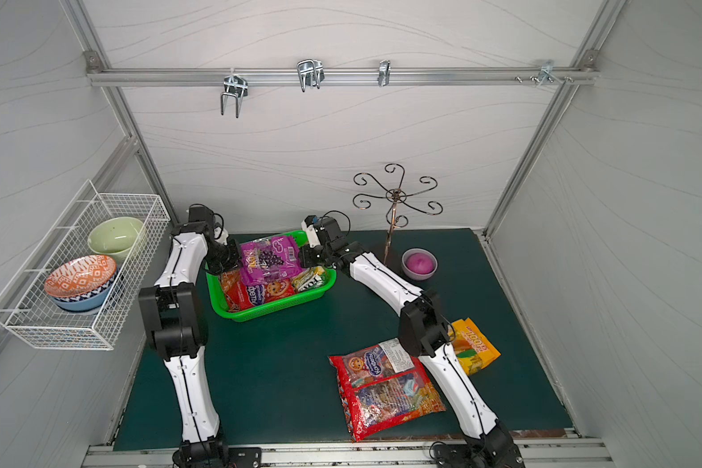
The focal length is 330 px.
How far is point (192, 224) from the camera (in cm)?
74.8
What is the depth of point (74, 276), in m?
0.642
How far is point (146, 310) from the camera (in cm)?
56.5
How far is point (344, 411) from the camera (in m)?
0.817
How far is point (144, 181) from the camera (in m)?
1.037
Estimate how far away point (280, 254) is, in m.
1.001
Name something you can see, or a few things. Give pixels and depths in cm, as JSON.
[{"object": "orange patterned bowl", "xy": [78, 274], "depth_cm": 64.8}, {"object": "blue bowl", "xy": [86, 303], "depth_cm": 57.7}]
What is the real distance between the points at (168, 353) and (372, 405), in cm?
49.2
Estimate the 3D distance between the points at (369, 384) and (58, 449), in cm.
69.7
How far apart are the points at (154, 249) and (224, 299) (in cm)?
31.2
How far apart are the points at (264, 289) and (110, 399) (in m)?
0.495
